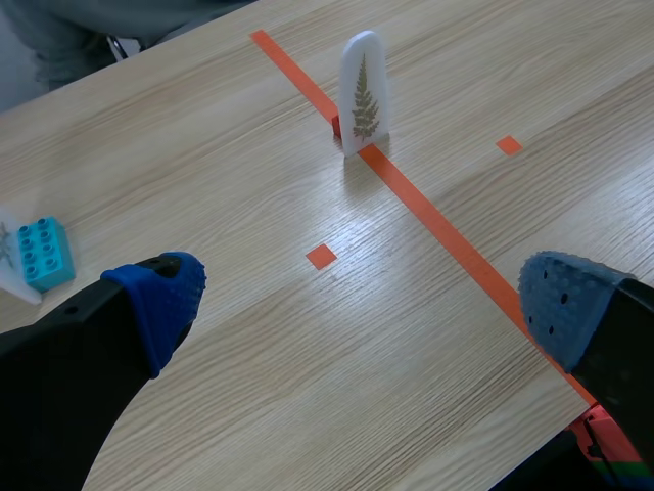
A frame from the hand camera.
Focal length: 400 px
In this picture, how far from the camera is the surface at (245, 121)? [cm] Leave out the unit. -> 43.3
The surface at (462, 294) from the surface at (245, 121), distance? [cm] Leave out the unit. -> 28.7
How big is the depth gap between the surface at (473, 81) and the surface at (362, 447)? [cm] Leave out the unit. -> 15.2
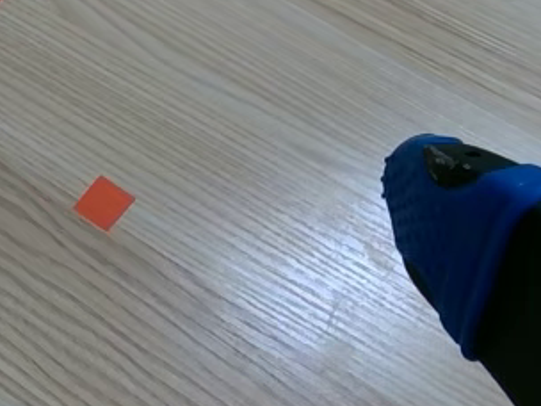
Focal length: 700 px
In this picture, how far from the camera is the surface at (228, 171)? [cm] Leave out the unit. -> 32.2
The surface at (228, 171) from the surface at (433, 346), distance? [cm] Leave out the unit. -> 11.5
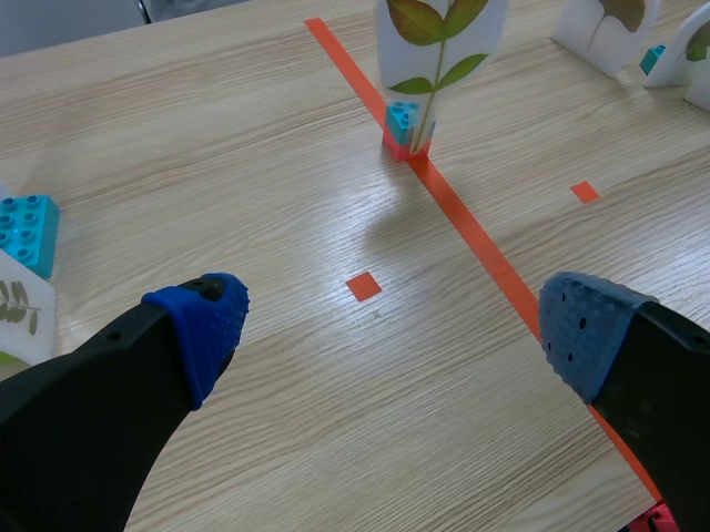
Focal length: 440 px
In this picture, how far from the camera is the surface at (293, 108)? [cm] Leave out the unit. -> 41.0
The surface at (535, 391) from the surface at (381, 419), distance? [cm] Leave out the unit. -> 10.6
